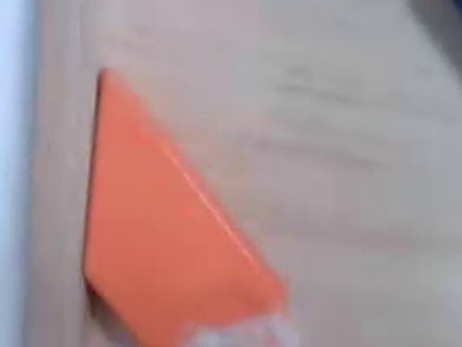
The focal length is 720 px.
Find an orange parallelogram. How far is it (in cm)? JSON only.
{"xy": [166, 263], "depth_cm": 12.5}
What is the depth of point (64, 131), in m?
0.12
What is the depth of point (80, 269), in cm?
12.7
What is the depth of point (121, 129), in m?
0.12
